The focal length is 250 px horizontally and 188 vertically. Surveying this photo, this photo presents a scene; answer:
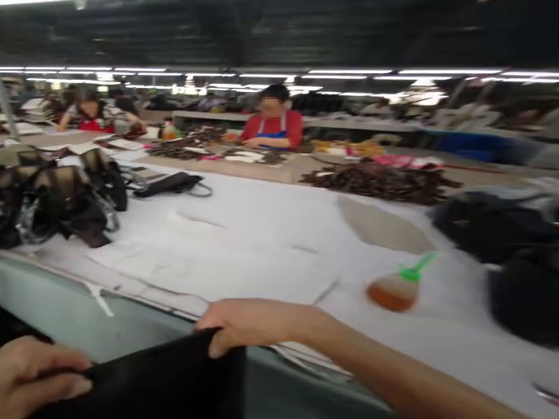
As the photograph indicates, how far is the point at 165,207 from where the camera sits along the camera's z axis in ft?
2.31

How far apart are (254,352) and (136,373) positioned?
0.21m

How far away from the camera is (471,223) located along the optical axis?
2.954 ft

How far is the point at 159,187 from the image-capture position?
79.5 centimetres

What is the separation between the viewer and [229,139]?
195.6 centimetres

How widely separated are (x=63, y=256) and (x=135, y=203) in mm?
339

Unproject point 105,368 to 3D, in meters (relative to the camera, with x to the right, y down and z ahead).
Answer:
(-0.140, 0.186, 0.178)

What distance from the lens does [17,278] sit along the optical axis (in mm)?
338

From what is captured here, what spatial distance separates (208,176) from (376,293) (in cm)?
71.7

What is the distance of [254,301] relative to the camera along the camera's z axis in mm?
273

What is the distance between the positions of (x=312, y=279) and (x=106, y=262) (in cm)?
42.0

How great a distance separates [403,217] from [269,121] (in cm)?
122.3

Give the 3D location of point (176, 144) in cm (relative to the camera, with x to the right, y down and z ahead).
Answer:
(-53.4, -47.9, 130.8)

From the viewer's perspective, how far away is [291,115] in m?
1.91

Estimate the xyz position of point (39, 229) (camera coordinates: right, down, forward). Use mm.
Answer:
(-535, 64, 432)

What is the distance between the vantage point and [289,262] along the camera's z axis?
1.989ft

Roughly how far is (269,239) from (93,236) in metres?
0.42

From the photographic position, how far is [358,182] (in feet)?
4.01
